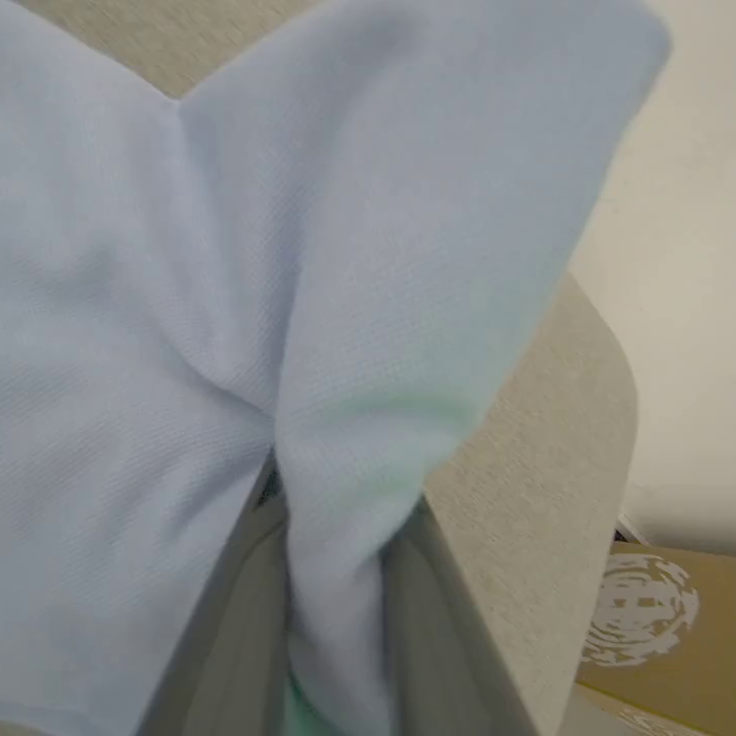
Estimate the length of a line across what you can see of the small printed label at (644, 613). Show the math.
True span ≈ 16.5 cm
Opposite edges: (630, 665), (661, 558)
Span in pixels = √((661 − 630)² + (665 − 558)²) = 111 px
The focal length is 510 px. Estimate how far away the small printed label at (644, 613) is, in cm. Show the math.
Depth = focal length × true span ÷ span in pixels = 510 × 16.5 ÷ 111 = 75.8 cm
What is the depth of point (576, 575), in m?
0.333
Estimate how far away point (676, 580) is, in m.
0.728
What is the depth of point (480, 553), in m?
0.281
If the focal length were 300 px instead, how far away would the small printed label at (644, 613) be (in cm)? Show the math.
Depth = focal length × true span ÷ span in pixels = 300 × 16.5 ÷ 111 = 44.6 cm
